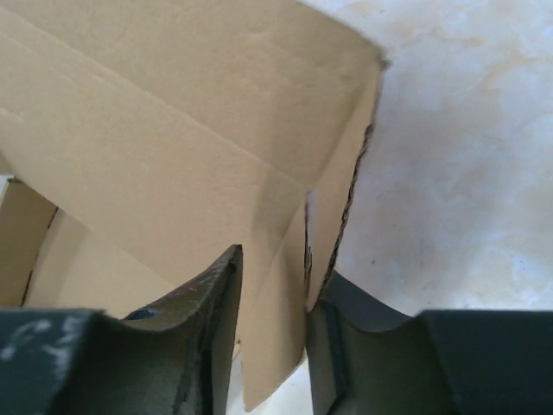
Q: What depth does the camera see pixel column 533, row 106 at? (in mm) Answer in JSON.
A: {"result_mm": 239}
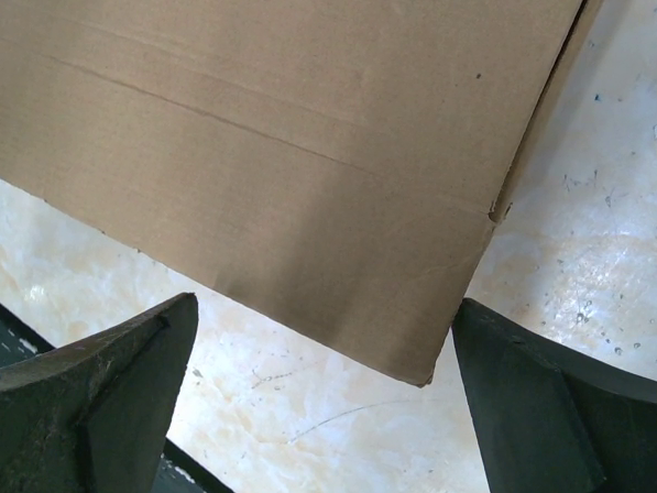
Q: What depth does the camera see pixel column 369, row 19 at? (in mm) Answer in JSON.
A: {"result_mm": 131}
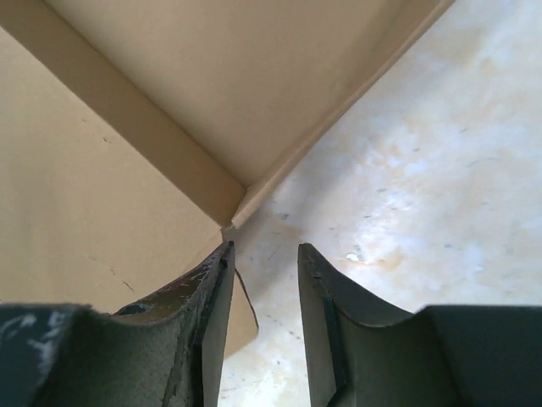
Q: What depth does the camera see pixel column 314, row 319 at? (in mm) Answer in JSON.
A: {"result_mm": 100}
